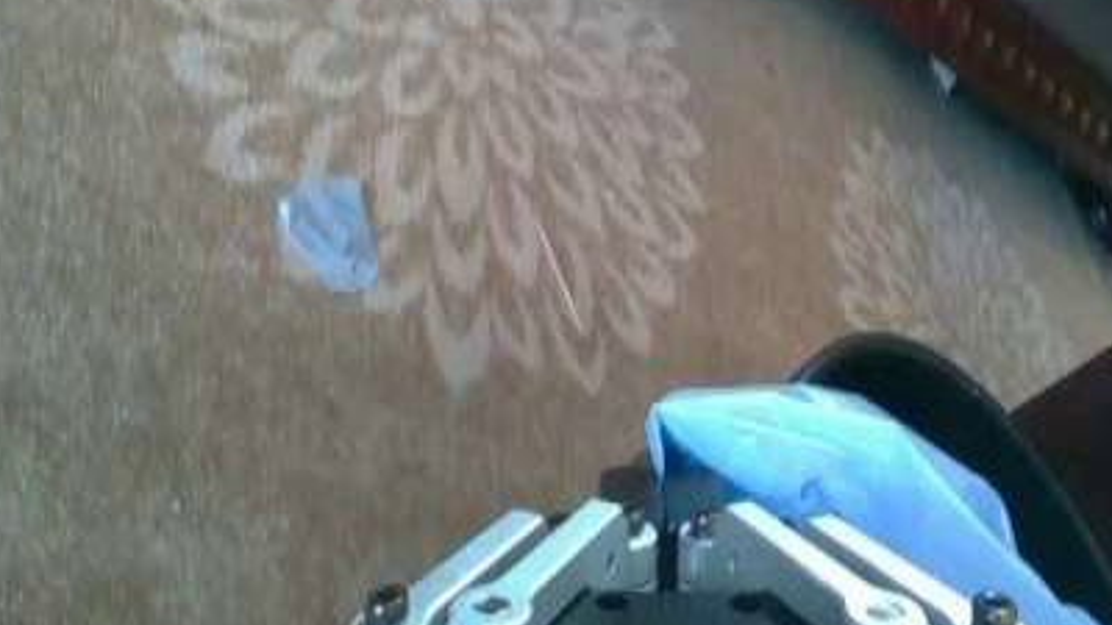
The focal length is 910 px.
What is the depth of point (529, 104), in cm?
64.5
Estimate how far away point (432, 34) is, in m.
0.610
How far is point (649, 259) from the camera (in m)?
0.656
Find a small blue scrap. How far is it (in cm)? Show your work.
Position in the image: (326, 229)
Endpoints: (286, 244), (370, 227)
Apparent size = sqrt((370 - 286)^2 + (244 - 227)^2) = 86 px
True size: about 4.8 cm
Depth = focal length * true size / apparent size = 910 * 4.8 / 86 = 50.8 cm
